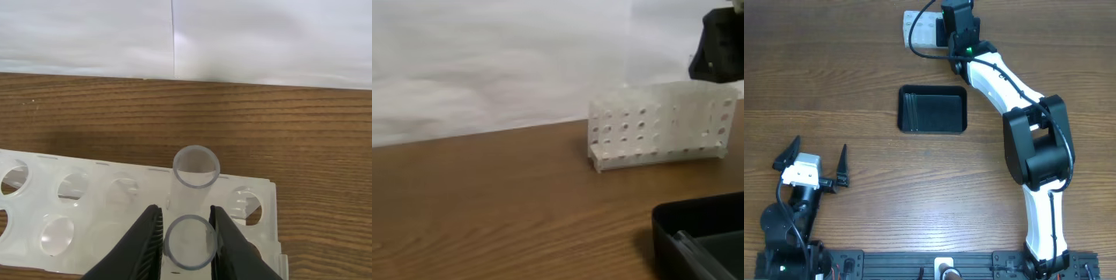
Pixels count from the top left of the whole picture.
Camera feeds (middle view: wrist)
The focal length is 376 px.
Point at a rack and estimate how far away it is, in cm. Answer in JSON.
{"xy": [664, 128], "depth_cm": 47.5}
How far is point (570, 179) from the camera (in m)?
0.49
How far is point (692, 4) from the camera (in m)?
0.59
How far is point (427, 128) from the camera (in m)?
0.63
